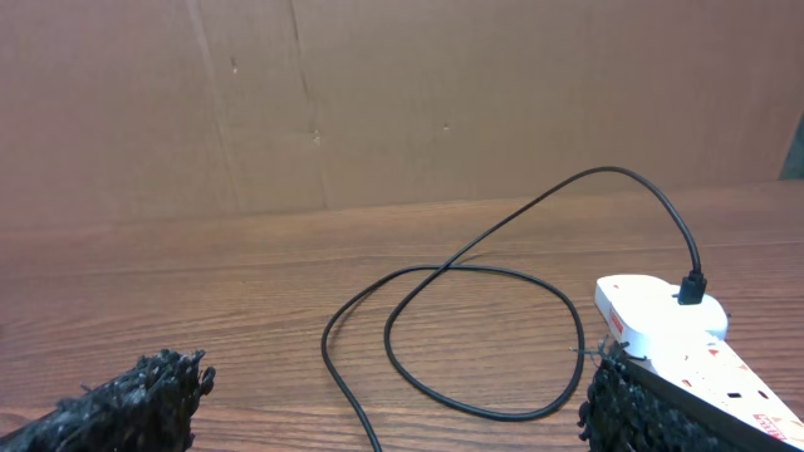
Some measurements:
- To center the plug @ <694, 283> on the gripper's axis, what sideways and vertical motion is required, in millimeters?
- 202 mm to the right / 80 mm down
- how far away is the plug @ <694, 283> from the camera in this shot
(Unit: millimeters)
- 277 mm
